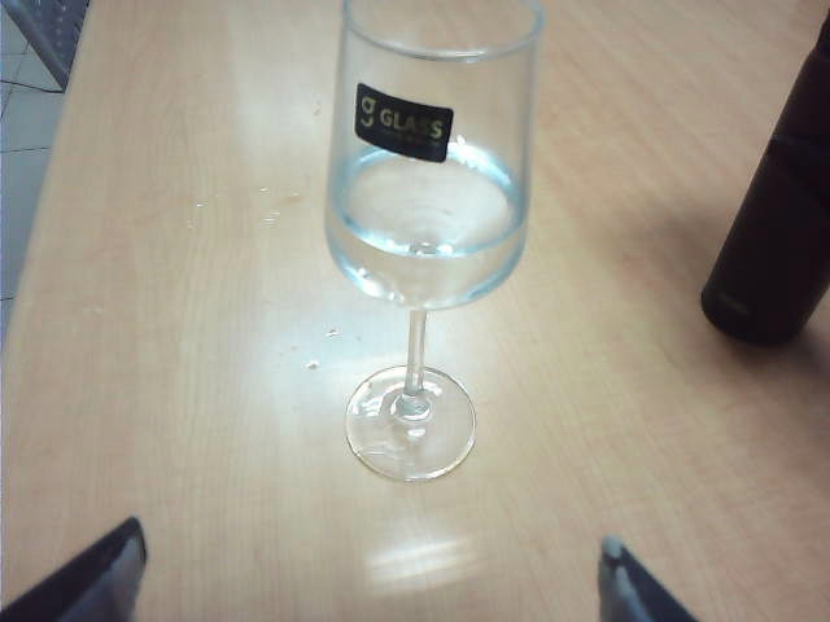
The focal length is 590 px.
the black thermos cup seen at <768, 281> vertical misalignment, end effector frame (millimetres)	down 75
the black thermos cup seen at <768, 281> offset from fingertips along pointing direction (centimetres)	25.4
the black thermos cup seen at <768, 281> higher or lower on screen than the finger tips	higher
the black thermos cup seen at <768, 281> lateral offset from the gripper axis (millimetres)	right 210
